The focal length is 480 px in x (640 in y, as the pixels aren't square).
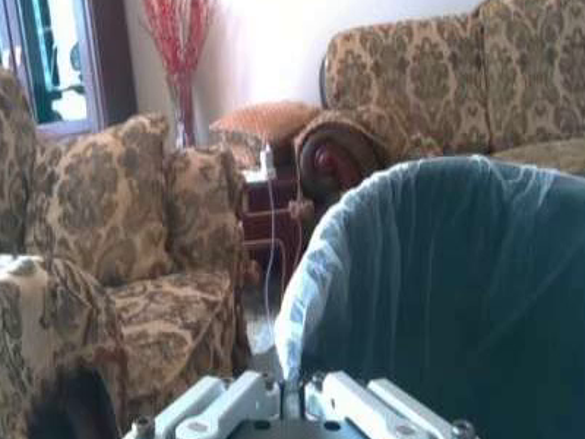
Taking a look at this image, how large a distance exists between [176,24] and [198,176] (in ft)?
4.578

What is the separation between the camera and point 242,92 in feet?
8.874

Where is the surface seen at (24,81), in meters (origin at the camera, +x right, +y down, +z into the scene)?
(-1.394, -0.538, 2.361)

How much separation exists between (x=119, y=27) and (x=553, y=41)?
2.204 metres

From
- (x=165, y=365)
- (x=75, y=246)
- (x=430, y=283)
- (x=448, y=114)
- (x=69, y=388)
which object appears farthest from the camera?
(x=448, y=114)

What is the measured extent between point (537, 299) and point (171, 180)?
1.194m

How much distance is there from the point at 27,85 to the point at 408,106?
194.2 centimetres

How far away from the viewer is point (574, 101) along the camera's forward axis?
221.5 centimetres

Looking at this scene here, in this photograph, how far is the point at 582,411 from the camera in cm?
23.7

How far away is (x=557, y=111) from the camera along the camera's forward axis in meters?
2.221

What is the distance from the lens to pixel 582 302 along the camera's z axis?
23.9 centimetres

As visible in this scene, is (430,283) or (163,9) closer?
(430,283)

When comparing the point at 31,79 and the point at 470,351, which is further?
the point at 31,79

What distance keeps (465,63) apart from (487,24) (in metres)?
0.183

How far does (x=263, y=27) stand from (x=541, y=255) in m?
2.550

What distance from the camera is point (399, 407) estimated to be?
0.464 ft

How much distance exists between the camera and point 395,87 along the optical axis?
2.300m

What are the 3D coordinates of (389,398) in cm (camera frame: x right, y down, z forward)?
(2.9, 4.0, 14.6)

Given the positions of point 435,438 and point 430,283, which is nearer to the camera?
point 435,438

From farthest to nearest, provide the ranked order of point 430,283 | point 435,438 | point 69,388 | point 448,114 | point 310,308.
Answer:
point 448,114, point 69,388, point 430,283, point 310,308, point 435,438

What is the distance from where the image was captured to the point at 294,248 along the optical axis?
1.926m

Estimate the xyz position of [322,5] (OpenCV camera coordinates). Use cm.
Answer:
(15.7, -87.8, 259.0)

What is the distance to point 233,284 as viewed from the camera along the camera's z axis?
1316 mm
